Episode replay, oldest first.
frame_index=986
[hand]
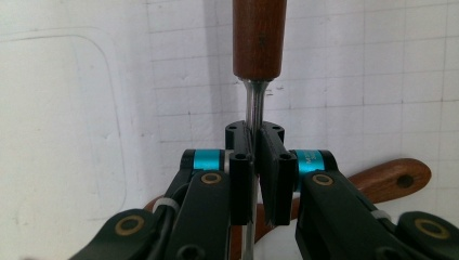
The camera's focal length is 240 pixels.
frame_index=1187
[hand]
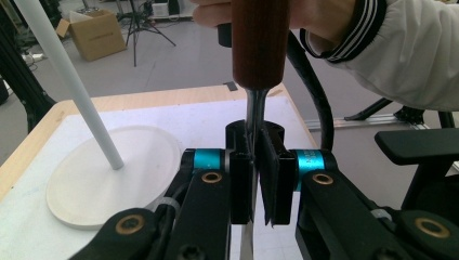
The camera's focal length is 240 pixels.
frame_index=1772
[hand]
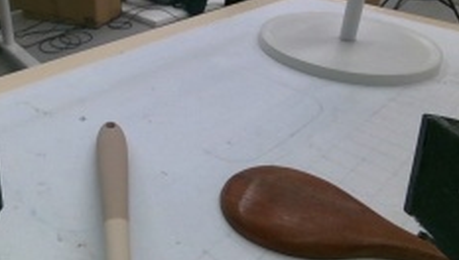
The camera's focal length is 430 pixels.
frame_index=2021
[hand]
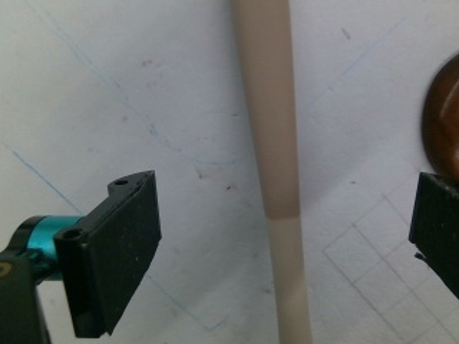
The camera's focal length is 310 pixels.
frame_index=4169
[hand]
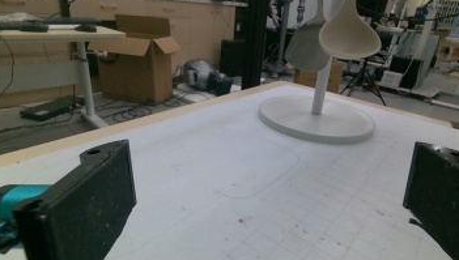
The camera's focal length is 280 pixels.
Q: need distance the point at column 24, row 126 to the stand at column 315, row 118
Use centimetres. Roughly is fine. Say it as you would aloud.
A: two hundred one centimetres
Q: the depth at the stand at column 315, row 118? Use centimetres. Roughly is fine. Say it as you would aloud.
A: forty-nine centimetres
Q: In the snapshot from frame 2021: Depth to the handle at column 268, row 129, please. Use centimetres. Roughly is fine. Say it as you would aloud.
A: twelve centimetres
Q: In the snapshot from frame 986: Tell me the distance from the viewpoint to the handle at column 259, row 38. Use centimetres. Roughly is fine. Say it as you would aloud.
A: seven centimetres
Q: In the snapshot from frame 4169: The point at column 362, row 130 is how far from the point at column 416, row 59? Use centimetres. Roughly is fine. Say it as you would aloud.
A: three hundred forty-four centimetres
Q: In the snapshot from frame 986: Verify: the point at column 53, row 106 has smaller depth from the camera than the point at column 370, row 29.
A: no
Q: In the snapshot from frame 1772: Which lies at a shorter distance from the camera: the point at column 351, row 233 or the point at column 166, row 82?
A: the point at column 351, row 233
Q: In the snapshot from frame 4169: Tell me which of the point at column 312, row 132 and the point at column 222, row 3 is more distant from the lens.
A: the point at column 222, row 3
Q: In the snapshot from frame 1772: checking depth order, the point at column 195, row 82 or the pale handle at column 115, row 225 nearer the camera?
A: the pale handle at column 115, row 225
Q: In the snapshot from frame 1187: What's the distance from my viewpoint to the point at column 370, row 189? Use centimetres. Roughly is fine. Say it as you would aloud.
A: one hundred nine centimetres
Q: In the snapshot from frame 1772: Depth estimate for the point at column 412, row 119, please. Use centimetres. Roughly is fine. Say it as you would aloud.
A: forty-one centimetres
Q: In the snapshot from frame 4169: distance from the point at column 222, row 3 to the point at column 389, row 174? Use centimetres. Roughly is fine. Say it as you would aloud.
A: three hundred twenty-eight centimetres
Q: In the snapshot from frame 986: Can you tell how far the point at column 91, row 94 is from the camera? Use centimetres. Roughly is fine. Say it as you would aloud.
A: seventeen centimetres
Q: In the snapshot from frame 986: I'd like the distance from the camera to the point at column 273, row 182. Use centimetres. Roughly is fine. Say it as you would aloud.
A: seven centimetres
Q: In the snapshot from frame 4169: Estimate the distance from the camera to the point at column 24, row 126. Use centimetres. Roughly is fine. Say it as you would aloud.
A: one hundred eighty-six centimetres
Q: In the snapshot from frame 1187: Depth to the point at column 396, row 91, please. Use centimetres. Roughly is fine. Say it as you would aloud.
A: twenty-seven centimetres
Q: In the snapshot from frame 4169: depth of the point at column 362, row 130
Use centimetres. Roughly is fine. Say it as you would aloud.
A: forty-six centimetres
